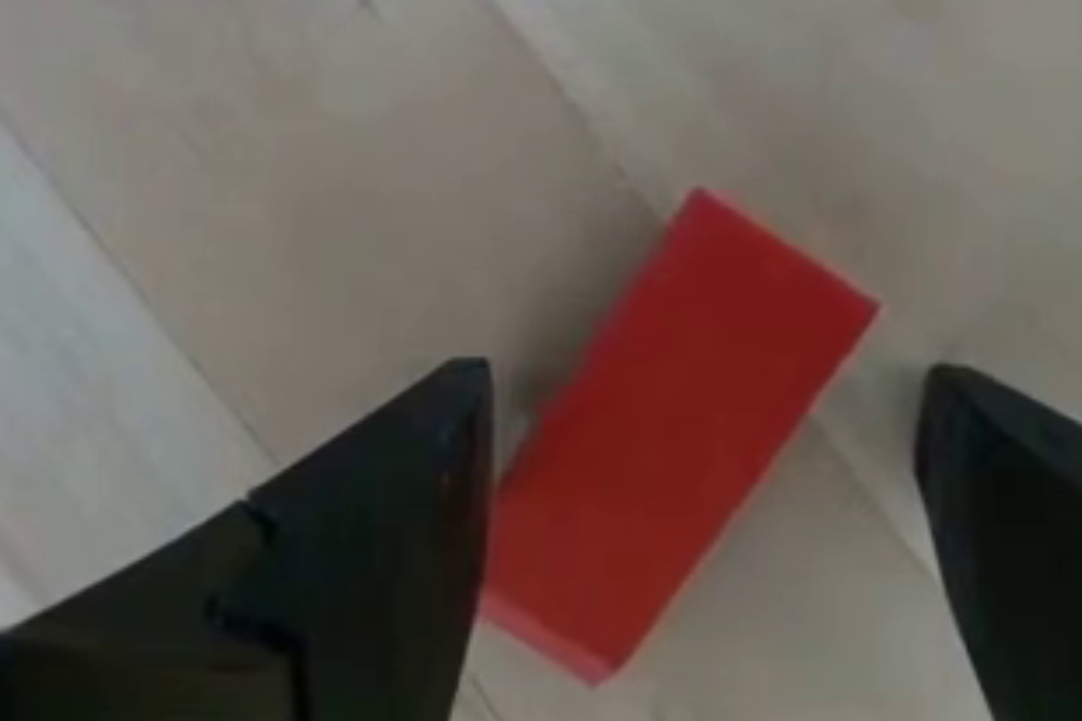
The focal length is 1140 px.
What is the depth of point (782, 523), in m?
0.110
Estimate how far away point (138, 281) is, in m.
0.113
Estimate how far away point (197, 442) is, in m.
0.115
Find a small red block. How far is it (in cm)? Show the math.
Position in the image: (670, 432)
Endpoints: (522, 638), (787, 247)
Apparent size = √((787 - 522)² + (638 - 247)²) = 472 px
Actual size ≈ 4.6 cm
Depth = focal length · actual size / apparent size = 1140 · 4.6 / 472 = 11.1 cm
